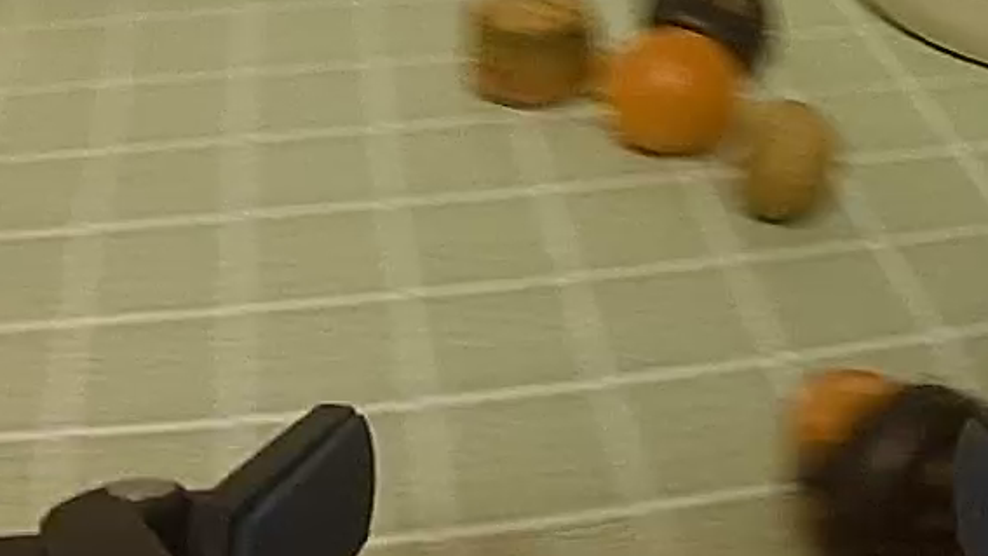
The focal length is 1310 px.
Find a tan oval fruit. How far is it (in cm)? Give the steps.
Position in the image: (786, 159)
Endpoints: (780, 219), (800, 101)
Size in the image = sqrt((800 - 780)^2 + (219 - 101)^2) = 120 px
True size: about 2.8 cm
Depth = focal length * true size / size in the image = 1310 * 2.8 / 120 = 30.6 cm
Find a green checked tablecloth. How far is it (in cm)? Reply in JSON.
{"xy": [7, 197], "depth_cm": 29.4}
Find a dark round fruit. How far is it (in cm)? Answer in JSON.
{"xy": [713, 6], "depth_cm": 35.9}
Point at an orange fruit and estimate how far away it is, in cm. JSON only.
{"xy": [673, 93], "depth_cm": 32.0}
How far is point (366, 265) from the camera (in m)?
0.286
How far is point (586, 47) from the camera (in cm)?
34.6
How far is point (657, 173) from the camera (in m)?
0.325
